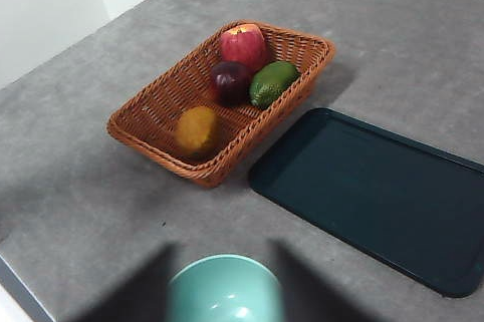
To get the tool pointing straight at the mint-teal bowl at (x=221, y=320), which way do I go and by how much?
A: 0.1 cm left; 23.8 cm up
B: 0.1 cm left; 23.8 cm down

B

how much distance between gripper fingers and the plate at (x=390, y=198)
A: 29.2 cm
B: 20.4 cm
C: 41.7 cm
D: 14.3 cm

C

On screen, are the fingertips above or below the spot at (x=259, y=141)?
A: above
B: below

B

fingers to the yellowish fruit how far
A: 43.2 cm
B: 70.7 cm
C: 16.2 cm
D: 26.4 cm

A

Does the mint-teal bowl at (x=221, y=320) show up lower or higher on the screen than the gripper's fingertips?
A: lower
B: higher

A

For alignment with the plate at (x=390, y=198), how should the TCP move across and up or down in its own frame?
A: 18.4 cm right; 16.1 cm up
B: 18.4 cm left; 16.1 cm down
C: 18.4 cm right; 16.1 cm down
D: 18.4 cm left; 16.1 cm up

C

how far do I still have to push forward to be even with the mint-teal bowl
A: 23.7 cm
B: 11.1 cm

A

